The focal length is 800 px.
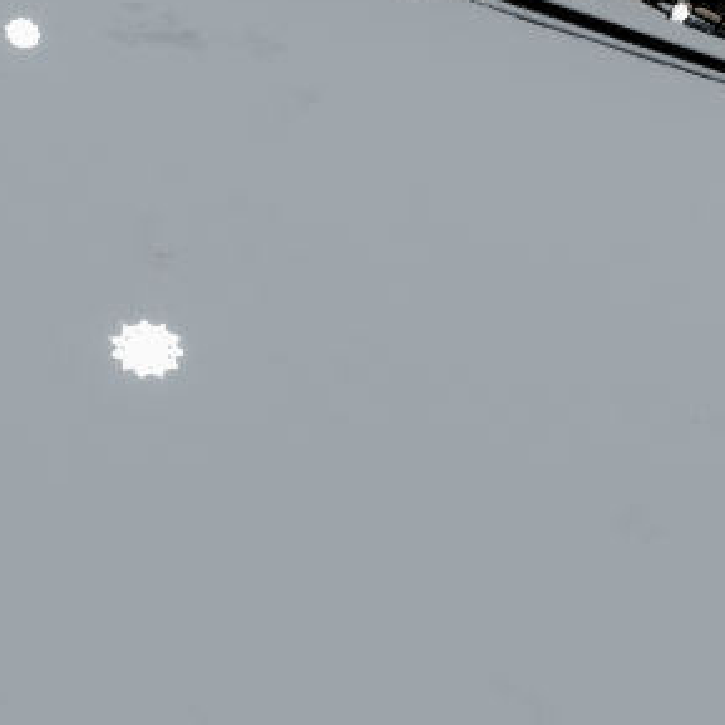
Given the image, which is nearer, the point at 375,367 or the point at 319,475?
the point at 319,475

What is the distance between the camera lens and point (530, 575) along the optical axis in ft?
6.86

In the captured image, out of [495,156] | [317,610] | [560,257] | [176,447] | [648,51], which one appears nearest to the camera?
[317,610]

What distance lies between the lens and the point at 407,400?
2.52 metres

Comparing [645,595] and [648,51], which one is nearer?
[645,595]

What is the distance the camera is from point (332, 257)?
10.3 feet

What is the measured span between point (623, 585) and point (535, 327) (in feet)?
4.12

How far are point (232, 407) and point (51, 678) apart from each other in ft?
2.88

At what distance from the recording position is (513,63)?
7.45m

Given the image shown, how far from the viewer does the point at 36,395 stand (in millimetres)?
2054

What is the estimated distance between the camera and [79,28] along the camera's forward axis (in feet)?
14.0

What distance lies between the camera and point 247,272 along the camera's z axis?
285 cm

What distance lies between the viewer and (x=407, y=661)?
1.79m

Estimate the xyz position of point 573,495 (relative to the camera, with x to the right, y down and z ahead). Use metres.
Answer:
(0.64, 0.39, 2.41)

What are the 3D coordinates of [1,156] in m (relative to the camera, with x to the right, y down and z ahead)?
(-1.30, -0.75, 2.94)

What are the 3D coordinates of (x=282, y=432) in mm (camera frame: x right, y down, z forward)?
(-215, 185, 2249)

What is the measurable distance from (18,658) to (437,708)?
819mm

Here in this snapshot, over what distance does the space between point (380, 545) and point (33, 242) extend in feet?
4.84

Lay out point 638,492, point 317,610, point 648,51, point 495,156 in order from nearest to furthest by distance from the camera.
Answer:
point 317,610 → point 638,492 → point 495,156 → point 648,51

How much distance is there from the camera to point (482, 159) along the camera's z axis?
4.74 m

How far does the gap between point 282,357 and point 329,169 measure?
163 centimetres

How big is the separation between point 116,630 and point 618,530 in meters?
1.41
